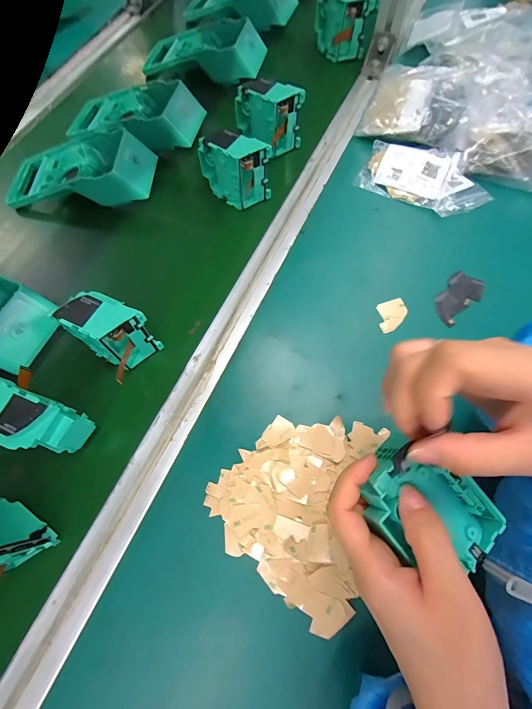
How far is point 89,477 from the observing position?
0.314 m

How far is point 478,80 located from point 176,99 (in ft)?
1.368

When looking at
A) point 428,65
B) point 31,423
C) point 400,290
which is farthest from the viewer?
point 428,65

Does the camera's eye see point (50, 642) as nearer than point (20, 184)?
Yes

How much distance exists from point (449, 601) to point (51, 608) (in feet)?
0.969

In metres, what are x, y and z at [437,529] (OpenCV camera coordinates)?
(0.091, 0.093, 0.172)

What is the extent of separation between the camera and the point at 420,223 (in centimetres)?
40.1

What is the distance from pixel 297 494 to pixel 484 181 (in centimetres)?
45.1

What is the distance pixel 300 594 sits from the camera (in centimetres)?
26.3

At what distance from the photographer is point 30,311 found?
317mm

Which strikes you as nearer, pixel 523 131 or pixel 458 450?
pixel 458 450

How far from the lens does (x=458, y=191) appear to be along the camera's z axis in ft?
1.337

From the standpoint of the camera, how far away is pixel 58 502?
296 mm

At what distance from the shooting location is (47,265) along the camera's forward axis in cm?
40.7

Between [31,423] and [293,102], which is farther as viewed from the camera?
[293,102]

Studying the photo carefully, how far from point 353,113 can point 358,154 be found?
91 millimetres

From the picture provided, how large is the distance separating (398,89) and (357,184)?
14.6 centimetres

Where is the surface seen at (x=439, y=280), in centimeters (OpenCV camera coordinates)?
(20.1, -8.6, 37.4)

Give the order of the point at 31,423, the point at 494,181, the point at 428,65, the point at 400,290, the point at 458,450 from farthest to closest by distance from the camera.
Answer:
1. the point at 428,65
2. the point at 494,181
3. the point at 400,290
4. the point at 31,423
5. the point at 458,450

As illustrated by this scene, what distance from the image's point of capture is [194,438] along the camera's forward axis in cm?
31.2

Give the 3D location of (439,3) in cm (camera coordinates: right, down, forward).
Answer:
(29.4, -59.5, 54.8)

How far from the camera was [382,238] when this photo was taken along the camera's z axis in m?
0.398

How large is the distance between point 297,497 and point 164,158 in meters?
0.466
